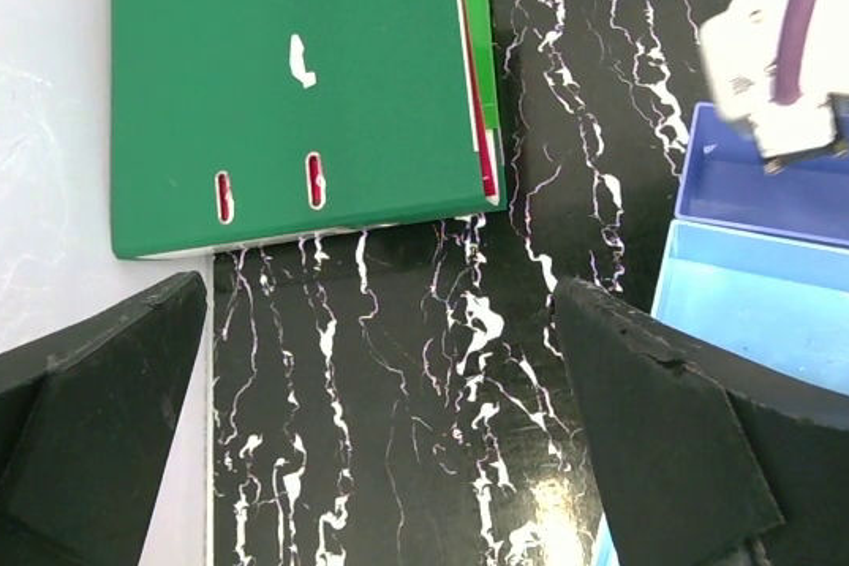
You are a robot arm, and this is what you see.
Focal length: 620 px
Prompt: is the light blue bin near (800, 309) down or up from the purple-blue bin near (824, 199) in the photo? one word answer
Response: down

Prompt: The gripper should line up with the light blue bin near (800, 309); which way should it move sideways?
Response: right

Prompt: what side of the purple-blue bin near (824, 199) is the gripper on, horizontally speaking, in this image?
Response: left

